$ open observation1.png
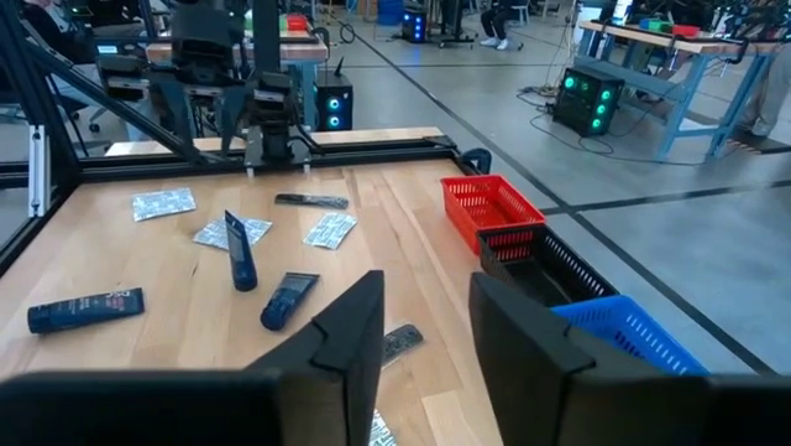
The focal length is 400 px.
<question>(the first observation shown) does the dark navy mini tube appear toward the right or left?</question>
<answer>left</answer>
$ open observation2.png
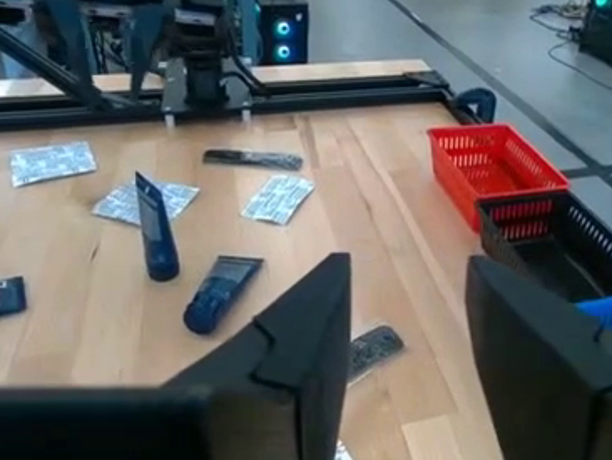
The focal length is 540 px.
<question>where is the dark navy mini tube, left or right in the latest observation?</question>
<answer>left</answer>
